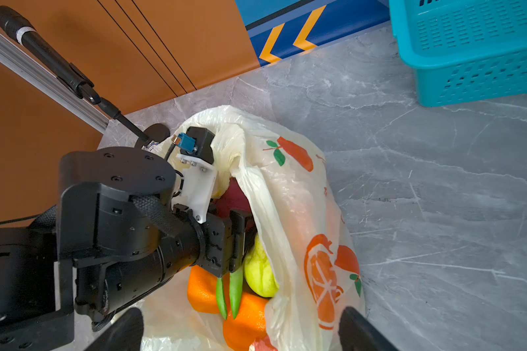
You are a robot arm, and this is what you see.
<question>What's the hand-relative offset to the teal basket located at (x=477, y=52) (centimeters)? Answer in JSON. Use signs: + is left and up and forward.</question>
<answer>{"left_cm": -23.5, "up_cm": 10.3, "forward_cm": 18.6}</answer>
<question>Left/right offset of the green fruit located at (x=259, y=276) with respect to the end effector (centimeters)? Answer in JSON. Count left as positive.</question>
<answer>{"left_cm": -2.6}</answer>
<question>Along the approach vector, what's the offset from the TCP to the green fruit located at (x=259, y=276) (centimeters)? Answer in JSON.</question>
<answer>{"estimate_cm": 13.7}</answer>
